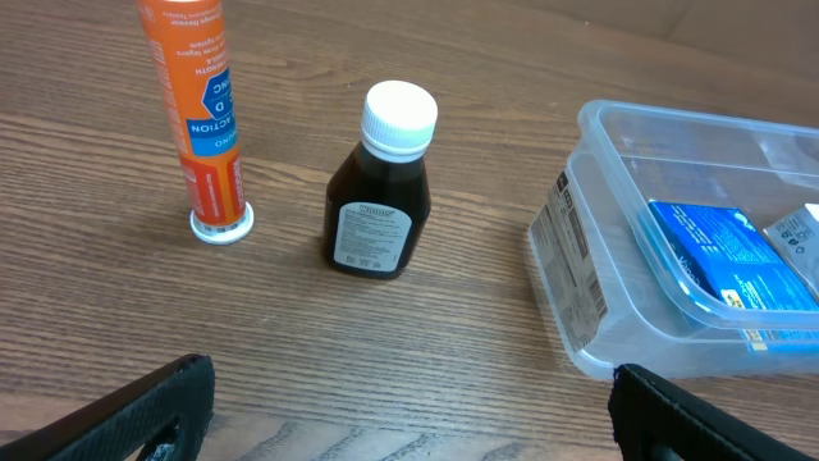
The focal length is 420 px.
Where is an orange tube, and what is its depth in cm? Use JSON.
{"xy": [183, 24], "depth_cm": 14.0}
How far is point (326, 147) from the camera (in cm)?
30.0
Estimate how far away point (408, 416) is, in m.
0.20
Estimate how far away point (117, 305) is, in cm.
20.2
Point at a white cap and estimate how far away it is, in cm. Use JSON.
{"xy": [399, 117], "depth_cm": 15.9}
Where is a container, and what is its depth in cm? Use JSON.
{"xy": [635, 314], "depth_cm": 17.3}
